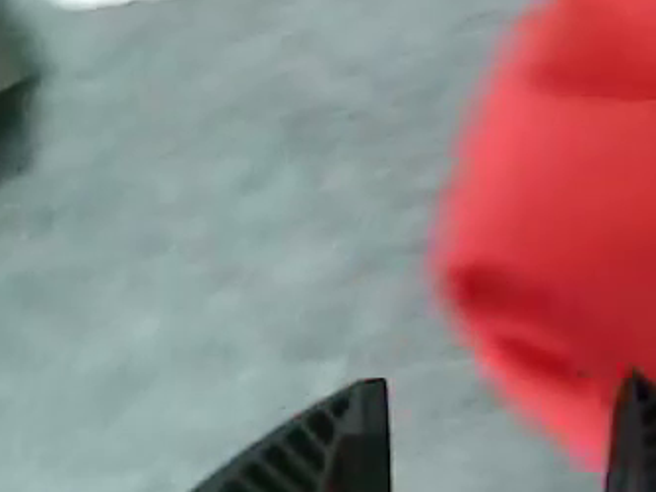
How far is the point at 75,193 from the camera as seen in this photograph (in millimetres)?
258

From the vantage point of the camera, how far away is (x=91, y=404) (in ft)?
0.840

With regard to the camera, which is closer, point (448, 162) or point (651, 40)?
point (651, 40)

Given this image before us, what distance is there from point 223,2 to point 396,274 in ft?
0.281

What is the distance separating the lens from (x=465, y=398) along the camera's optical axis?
0.711 ft

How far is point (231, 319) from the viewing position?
0.241m

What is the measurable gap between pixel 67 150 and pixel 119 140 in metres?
0.017

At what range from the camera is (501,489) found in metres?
0.213

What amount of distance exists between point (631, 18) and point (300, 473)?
0.138m

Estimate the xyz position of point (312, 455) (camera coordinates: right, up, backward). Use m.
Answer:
(-0.002, -0.027, -0.115)

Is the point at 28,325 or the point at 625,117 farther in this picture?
the point at 28,325

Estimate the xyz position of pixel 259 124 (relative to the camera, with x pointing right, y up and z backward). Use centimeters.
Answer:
(-1.8, 3.2, -23.7)

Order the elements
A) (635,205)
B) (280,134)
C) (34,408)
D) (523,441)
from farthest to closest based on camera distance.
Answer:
(34,408) → (280,134) → (523,441) → (635,205)

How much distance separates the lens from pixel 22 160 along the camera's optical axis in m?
0.265

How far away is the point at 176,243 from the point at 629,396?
153 millimetres

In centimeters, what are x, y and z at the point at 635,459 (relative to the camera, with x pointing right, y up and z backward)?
(3.8, -2.6, -10.6)

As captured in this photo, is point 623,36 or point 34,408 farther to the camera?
point 34,408

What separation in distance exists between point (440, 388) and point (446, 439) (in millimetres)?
13

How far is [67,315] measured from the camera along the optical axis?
0.849 feet

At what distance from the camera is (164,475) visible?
0.248 metres

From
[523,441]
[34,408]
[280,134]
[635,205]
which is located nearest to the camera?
[635,205]

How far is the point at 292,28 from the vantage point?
0.766ft
